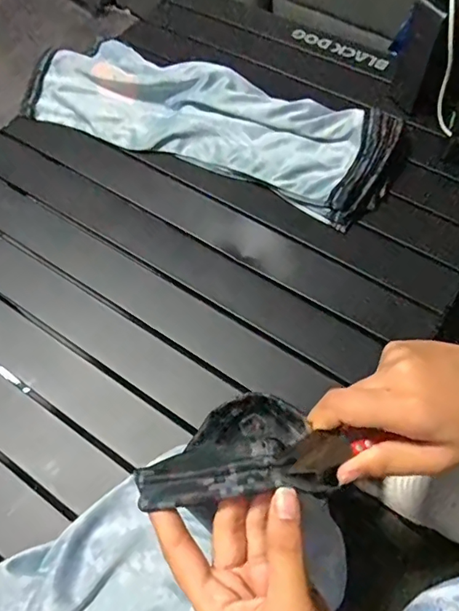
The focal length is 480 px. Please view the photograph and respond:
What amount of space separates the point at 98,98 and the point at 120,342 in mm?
355

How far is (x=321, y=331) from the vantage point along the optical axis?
18.89 inches

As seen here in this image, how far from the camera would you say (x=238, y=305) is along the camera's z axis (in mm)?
500

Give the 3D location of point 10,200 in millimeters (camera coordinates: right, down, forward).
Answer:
(-261, -126, 573)

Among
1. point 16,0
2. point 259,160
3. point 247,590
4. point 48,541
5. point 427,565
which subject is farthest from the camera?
point 16,0

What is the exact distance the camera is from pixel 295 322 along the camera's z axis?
487 mm

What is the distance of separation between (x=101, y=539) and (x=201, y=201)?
14.50 inches

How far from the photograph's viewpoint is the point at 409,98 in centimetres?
62.5

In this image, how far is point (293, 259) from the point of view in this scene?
521mm

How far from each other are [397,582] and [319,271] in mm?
323

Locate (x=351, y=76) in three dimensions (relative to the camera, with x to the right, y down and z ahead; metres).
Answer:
(0.171, -0.322, 0.675)

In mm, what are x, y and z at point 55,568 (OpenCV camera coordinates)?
(-135, 205, 374)

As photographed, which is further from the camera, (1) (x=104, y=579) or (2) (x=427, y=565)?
(2) (x=427, y=565)

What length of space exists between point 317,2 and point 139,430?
0.992 metres

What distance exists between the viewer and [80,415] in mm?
442

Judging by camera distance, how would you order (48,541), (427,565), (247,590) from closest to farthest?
(247,590), (48,541), (427,565)

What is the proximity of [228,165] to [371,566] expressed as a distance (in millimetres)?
466

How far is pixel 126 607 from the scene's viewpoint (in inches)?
14.68

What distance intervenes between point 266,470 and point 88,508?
22.4 centimetres

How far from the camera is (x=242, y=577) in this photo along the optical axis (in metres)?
0.256

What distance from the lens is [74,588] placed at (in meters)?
0.369

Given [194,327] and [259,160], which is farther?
[259,160]

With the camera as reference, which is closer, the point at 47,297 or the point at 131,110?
the point at 47,297
